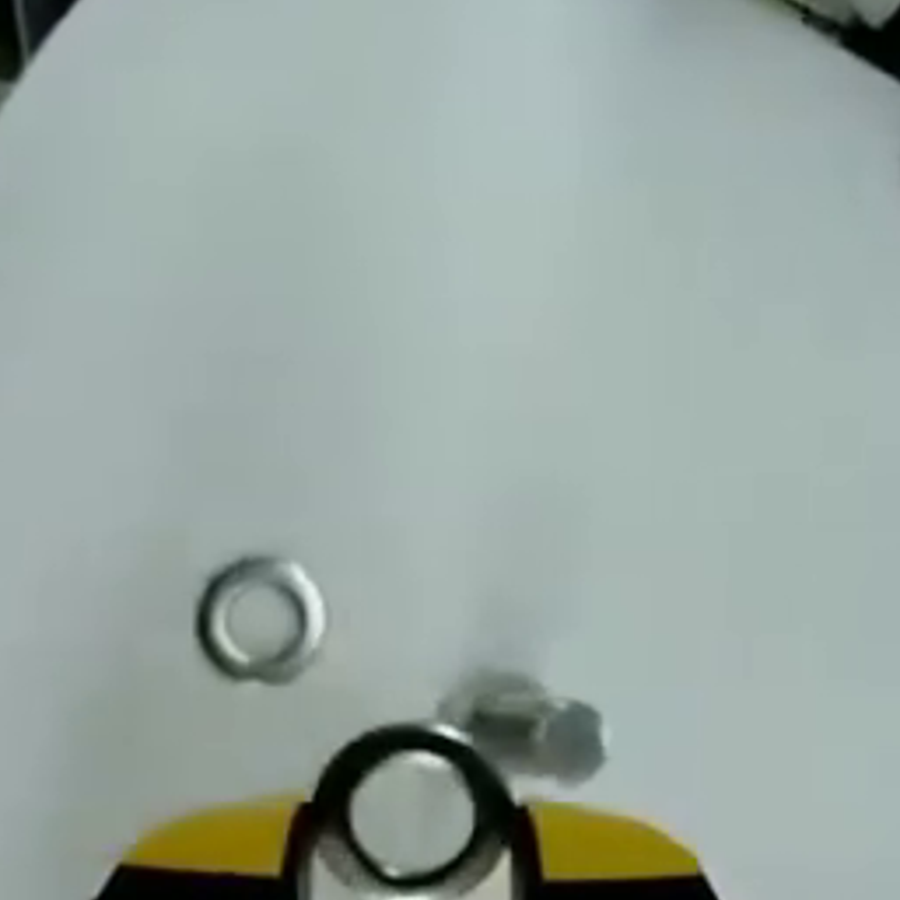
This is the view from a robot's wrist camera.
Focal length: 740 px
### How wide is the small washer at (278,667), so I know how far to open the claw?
3.6 centimetres, roughly.

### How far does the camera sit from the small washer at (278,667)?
Approximately 20.4 centimetres.

